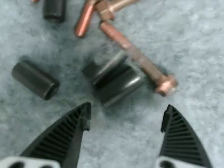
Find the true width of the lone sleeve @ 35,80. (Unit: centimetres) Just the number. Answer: 1.8
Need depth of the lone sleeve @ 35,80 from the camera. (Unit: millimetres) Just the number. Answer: 134
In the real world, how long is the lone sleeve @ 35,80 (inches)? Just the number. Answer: 1.5
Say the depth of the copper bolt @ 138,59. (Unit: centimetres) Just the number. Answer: 13.8
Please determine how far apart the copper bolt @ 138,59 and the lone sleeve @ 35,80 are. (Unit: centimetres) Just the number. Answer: 8.2
